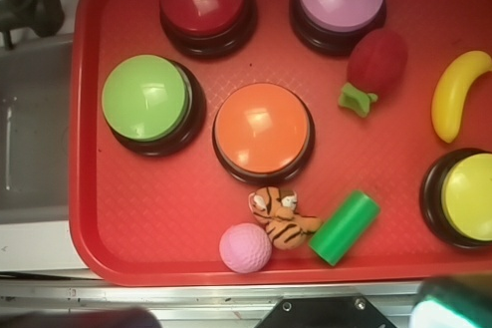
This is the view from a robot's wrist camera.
### Grasp planning: width of the pink dimpled ball @ (x=245, y=247)?
40 mm

### Please tell me the depth of the green plastic cylinder @ (x=344, y=227) as seen from the camera.
260 mm

### gripper aperture needed for the green plastic cylinder @ (x=344, y=227)?
28 mm

### Estimate, in the real 3D scene, the distance from the striped plush tiger @ (x=282, y=218) to the red plastic tray @ (x=172, y=236).
100 mm

### What distance is there between the dark red-topped button @ (x=203, y=2) and the orange-topped button @ (x=262, y=131)?
120 mm

